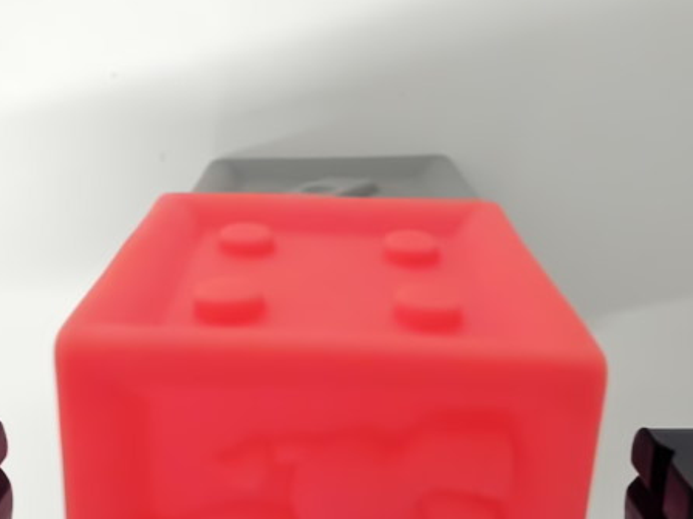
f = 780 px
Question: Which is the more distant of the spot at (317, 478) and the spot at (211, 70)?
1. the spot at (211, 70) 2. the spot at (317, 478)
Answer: 1

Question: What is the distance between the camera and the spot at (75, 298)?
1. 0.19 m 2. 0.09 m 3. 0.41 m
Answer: 1

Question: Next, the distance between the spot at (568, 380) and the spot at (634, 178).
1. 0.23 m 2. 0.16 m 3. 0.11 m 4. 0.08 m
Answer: 3

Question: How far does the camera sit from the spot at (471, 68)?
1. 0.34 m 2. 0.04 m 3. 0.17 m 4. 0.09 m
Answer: 3

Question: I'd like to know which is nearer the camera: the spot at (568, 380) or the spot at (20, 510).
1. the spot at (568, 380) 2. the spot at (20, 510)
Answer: 1

